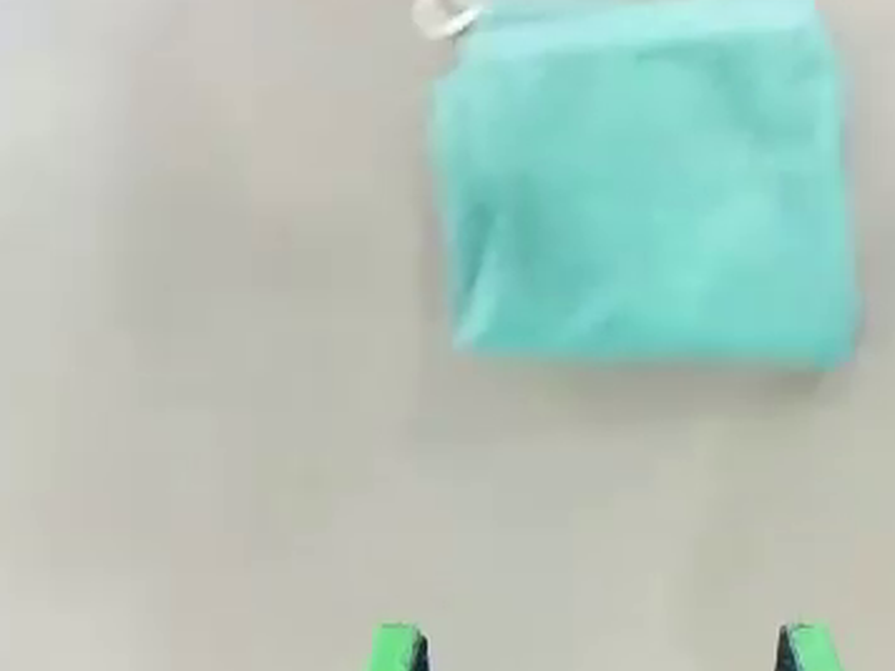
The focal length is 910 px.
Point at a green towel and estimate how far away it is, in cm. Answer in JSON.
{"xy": [637, 154], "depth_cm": 38.7}
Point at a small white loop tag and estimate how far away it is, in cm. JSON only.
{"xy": [448, 8], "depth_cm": 41.8}
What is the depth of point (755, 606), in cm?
40.2
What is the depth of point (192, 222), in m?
0.424
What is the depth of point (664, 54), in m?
0.383
